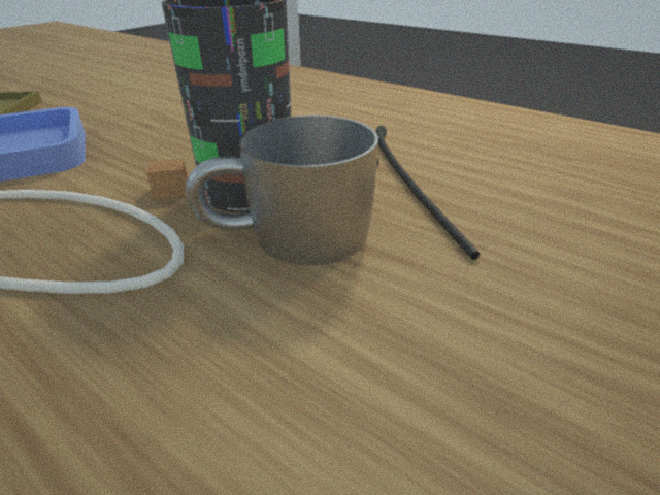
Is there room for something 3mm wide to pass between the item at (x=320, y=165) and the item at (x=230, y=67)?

yes

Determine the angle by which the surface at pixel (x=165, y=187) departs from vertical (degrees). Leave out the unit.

0

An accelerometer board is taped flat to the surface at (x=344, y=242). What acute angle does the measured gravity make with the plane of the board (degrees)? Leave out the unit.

7

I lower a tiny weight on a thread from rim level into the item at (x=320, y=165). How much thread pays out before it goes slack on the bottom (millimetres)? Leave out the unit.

62

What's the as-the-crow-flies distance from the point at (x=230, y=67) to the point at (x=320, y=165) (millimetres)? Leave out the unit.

89

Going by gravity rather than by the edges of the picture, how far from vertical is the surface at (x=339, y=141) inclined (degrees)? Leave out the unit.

1

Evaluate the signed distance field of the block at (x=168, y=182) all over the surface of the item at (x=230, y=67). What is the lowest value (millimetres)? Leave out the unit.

10

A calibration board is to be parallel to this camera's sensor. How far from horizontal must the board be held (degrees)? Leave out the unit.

56

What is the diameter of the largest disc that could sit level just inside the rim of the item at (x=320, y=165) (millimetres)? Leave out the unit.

76

